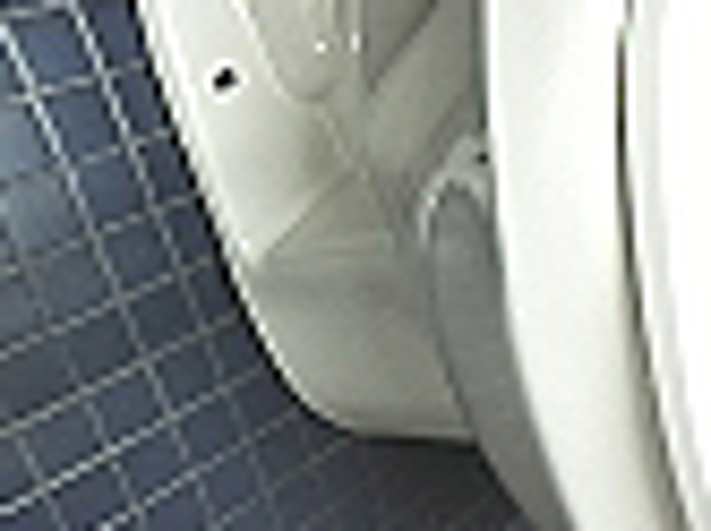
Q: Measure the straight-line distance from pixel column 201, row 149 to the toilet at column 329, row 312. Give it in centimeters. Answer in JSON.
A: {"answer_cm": 16.0}
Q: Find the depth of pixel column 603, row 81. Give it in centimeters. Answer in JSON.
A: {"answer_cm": 25.3}
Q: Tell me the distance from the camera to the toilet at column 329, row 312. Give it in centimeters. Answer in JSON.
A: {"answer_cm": 58.5}
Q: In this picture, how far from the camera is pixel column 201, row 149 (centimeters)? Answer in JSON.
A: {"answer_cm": 60.6}
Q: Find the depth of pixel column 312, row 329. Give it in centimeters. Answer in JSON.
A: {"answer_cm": 60.9}
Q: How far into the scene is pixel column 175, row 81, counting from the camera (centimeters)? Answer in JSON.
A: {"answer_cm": 59.9}
